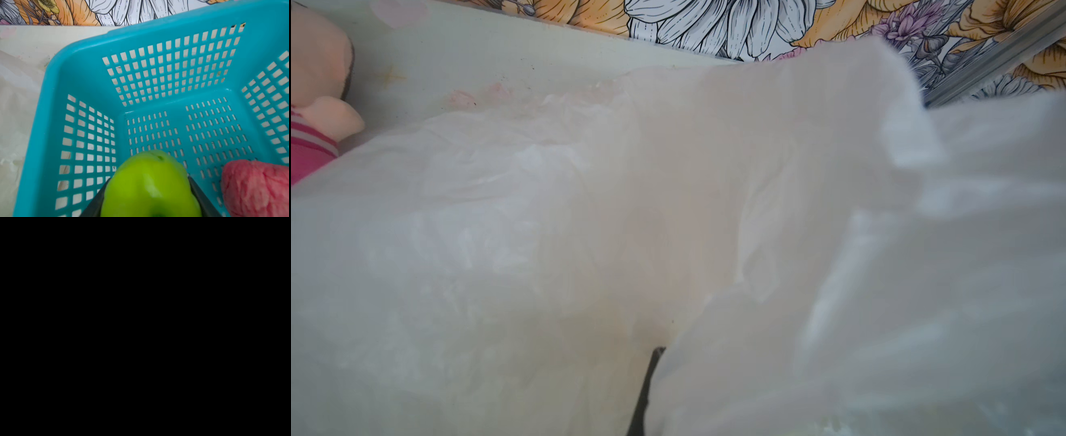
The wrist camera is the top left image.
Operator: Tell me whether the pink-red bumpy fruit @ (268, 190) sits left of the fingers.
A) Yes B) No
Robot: B) No
